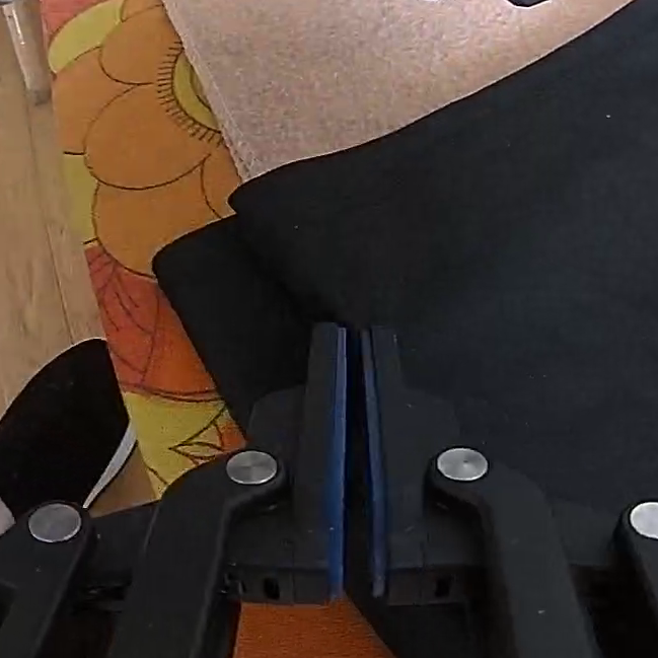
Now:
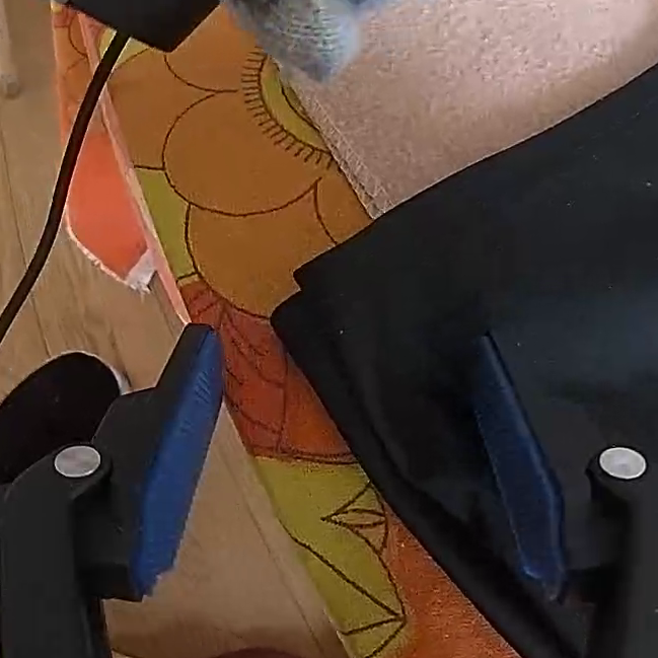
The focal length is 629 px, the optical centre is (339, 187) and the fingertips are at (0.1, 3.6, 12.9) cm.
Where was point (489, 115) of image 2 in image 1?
[378, 90]
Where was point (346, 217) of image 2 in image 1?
[224, 188]
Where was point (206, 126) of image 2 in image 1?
[124, 114]
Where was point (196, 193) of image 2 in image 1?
[107, 172]
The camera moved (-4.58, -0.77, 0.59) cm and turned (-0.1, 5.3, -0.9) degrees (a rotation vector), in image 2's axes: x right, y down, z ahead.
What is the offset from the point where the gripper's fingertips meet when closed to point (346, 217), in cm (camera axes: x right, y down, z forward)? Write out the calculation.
In image 1: (224, 188)
Lens distortion: small
With the camera's turn undone = (224, 188) rotated by (0.1, -5.3, 0.9) degrees = (163, 185)
Parallax in x = 163 − 346 = -183 px
Pixels from centre = 163 − 339 = -176 px
Depth = (focal length × move right − pixels from centre × move ahead) ÷ parallax = (629 × (-4.58) − (-176) × 0.59) ÷ (-183) = (-2880.82 − (-103.84)) ÷ (-183) = -2776.98 ÷ (-183) = 15.2 cm
Right of the camera = (x − centre x) × depth ÷ focal length = (346 − 339) × 15.2 ÷ 629 = 0.2 cm
Down from the camera = (y − centre y) × depth ÷ focal length = (217 − 187) × 15.2 ÷ 629 = 0.7 cm
From the fingertips = (right, down, depth) − fingertips = (0.2, 0.7, 15.2) − (0.1, 3.6, 12.9) = (0.1, -2.9, 2.3) cm
Between the fingers? no
